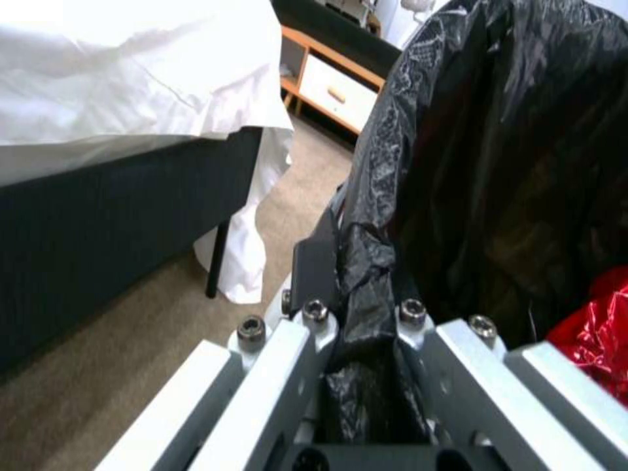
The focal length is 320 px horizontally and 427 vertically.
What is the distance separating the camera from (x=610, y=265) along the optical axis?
199mm

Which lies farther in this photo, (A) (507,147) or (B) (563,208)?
(B) (563,208)

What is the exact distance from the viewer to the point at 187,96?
0.391 meters

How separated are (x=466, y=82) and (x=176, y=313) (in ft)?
2.303

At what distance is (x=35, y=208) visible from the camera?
1.014ft

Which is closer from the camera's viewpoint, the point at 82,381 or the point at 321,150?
the point at 82,381

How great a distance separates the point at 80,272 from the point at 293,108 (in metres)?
2.019

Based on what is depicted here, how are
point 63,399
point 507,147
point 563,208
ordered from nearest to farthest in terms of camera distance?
point 507,147
point 563,208
point 63,399

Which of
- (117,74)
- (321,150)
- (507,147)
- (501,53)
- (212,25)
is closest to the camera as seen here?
(501,53)

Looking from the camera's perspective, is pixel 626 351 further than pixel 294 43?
No

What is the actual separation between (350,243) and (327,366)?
0.105 feet

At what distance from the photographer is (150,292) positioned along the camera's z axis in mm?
723

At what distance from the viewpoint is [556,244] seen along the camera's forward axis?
0.210 meters

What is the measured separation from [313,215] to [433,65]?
1155 mm

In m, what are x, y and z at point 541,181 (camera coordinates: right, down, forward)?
(0.141, -0.024, 0.196)

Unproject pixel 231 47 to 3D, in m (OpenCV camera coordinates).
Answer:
(-0.119, -0.201, 0.456)

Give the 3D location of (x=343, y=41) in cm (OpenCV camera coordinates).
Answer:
(19.6, -97.4, 214.7)

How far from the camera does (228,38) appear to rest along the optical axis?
0.448 meters

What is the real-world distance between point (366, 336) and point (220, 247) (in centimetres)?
69.1

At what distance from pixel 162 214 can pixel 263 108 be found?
234 mm

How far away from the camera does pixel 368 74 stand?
1.860 meters

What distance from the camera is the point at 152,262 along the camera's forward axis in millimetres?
500

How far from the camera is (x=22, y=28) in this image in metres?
0.220
